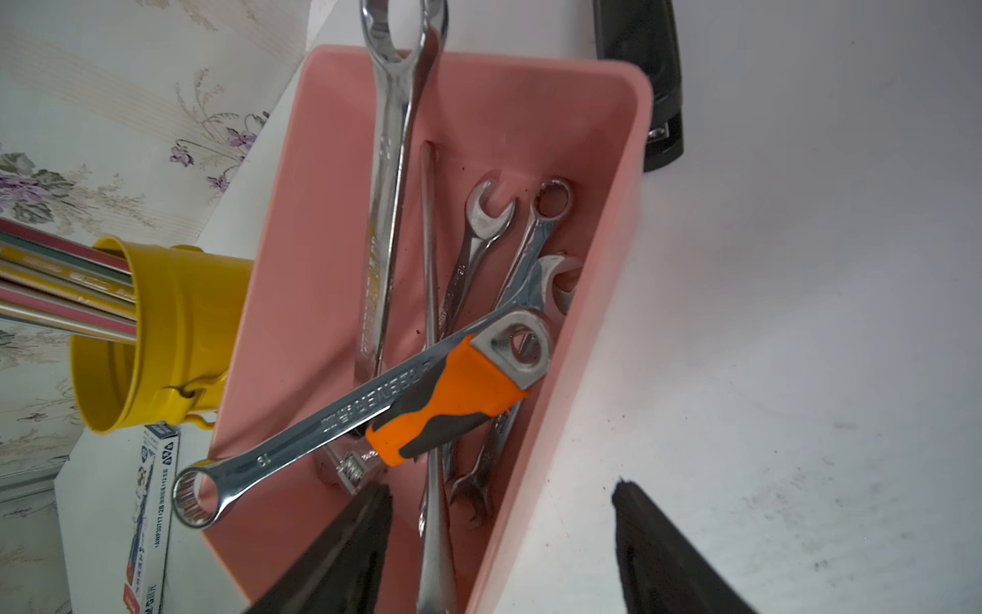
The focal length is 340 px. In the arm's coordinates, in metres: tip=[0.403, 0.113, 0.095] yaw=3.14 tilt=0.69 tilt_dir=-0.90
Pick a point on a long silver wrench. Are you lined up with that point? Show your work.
Long silver wrench: pixel (391, 159)
Spot straight below the gripper: (574, 421)
Error right in the picture: about -0.058 m
Error up in the picture: about 0.111 m
Picture right, in the arm's axes = (cos(yaw), sin(yaw)) = (cos(3.14), sin(3.14)) = (-1.000, 0.002)
Picture up, in the arm's axes = (-sin(yaw), cos(yaw)) = (-0.002, -1.000)
Move = error right * picture right + error up * picture up = -0.058 * (-1.000, 0.002) + 0.111 * (-0.002, -1.000) = (0.058, -0.111) m
Goal = tip + move = (0.403, 0.113) + (0.058, -0.111) = (0.461, 0.002) m
Distance to move = sqrt(0.058^2 + (-0.111)^2) = 0.125 m
Lined up (within 0.02 m)? 0.125 >= 0.02, so no
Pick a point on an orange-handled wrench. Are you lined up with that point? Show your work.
Orange-handled wrench: pixel (451, 393)
Spot straight below the gripper: (574, 421)
Error right in the picture: about -0.028 m
Error up in the picture: about 0.022 m
Picture right, in the arm's axes = (cos(yaw), sin(yaw)) = (cos(3.14), sin(3.14)) = (-1.000, 0.002)
Picture up, in the arm's axes = (-sin(yaw), cos(yaw)) = (-0.002, -1.000)
Move = error right * picture right + error up * picture up = -0.028 * (-1.000, 0.002) + 0.022 * (-0.002, -1.000) = (0.028, -0.022) m
Goal = tip + move = (0.403, 0.113) + (0.028, -0.022) = (0.431, 0.091) m
Distance to move = sqrt(0.028^2 + (-0.022)^2) = 0.036 m
Lined up (within 0.02 m)? 0.036 >= 0.02, so no
